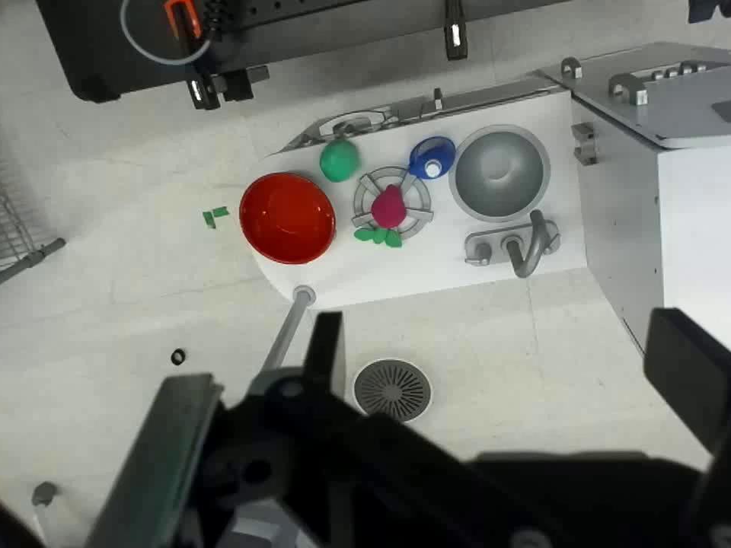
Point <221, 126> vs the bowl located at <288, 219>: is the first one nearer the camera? no
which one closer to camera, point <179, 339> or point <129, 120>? point <129, 120>
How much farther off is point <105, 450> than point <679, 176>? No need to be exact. 1.5 metres
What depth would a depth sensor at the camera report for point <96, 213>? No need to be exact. 1.6 metres
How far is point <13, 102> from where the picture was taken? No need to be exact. 1.5 metres
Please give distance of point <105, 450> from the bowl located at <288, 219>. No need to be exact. 1.4 metres
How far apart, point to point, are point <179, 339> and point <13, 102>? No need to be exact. 0.8 metres
